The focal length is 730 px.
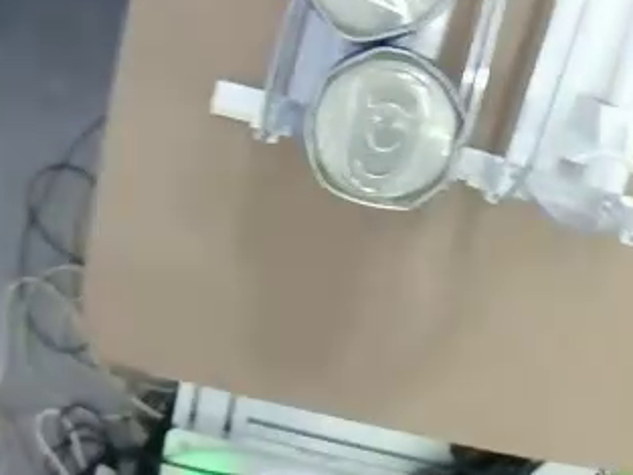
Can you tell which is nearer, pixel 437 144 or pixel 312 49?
pixel 437 144

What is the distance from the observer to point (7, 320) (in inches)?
55.96

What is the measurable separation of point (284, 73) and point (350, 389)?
182 mm

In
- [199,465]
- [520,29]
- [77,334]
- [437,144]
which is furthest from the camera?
[77,334]

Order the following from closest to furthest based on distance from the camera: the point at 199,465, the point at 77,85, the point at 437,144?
1. the point at 437,144
2. the point at 199,465
3. the point at 77,85

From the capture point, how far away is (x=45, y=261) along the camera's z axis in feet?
4.53

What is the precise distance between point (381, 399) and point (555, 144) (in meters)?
0.17

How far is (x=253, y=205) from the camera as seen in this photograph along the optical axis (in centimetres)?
38.7

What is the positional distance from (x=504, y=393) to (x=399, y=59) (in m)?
0.25

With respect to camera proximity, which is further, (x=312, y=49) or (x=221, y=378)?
(x=221, y=378)

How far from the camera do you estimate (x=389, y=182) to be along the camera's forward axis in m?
0.23

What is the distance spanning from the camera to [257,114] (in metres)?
0.37

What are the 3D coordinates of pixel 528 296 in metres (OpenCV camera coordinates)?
(0.117, 0.031, 0.390)

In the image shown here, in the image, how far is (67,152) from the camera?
1.32 m

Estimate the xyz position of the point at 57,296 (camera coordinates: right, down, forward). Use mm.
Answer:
(-518, 109, 1398)

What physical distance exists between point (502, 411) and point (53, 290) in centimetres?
117.0

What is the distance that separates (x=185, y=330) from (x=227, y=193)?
8.5 centimetres

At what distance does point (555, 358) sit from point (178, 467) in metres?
0.34

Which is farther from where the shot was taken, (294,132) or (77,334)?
(77,334)

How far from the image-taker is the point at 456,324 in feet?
1.31

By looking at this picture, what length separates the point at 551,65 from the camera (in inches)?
13.67

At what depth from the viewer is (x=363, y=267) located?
393 mm

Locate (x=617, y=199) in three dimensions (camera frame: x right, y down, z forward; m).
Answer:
(0.142, -0.020, 0.327)
